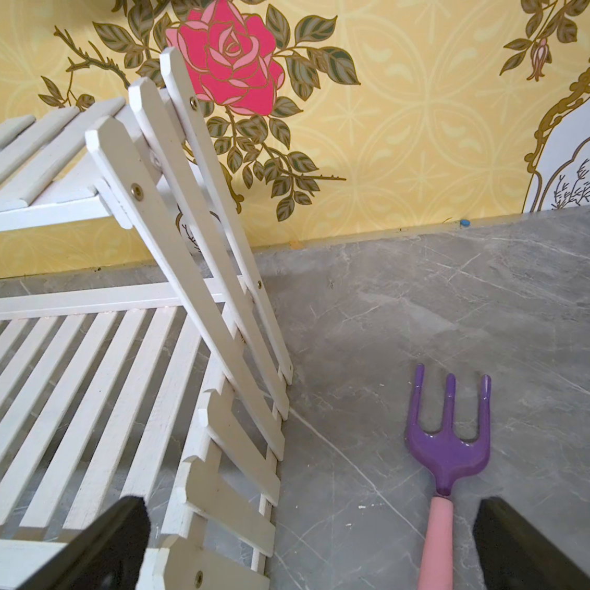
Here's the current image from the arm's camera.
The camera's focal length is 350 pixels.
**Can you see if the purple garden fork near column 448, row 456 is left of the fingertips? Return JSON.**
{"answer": false}

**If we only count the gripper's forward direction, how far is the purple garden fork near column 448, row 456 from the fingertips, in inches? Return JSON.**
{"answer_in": 6.5}

